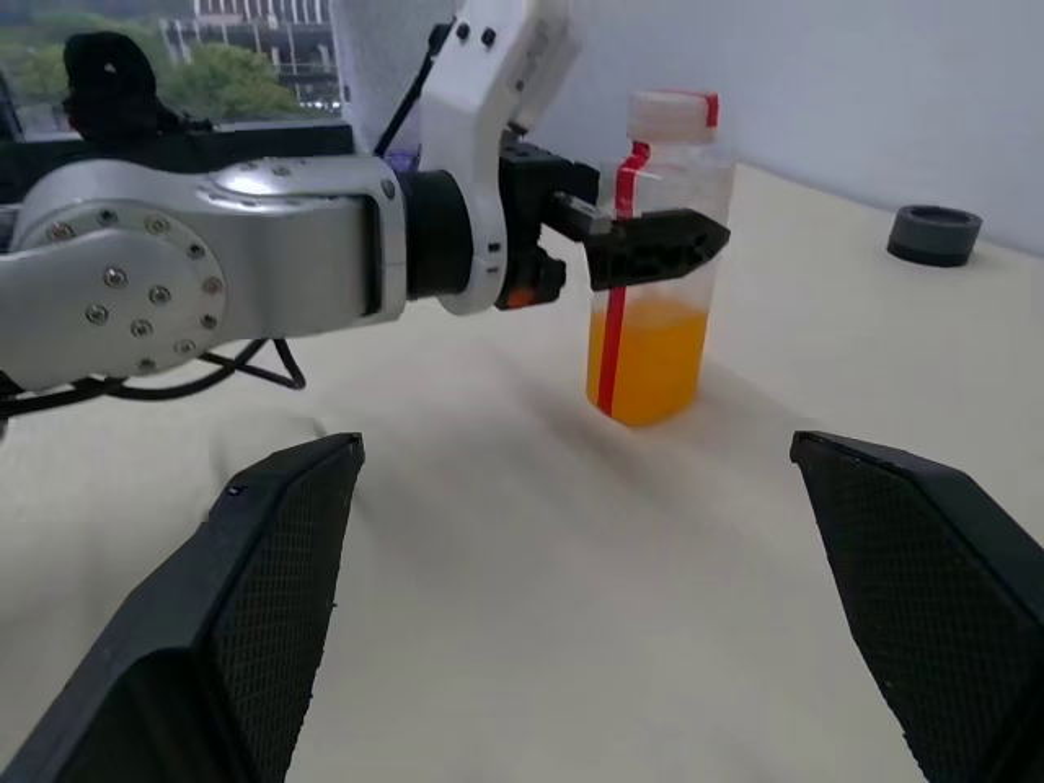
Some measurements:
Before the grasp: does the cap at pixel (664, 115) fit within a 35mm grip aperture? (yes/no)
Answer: Yes.
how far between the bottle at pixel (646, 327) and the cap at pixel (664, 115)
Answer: 94mm.
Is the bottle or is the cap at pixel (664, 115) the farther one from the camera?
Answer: The bottle.
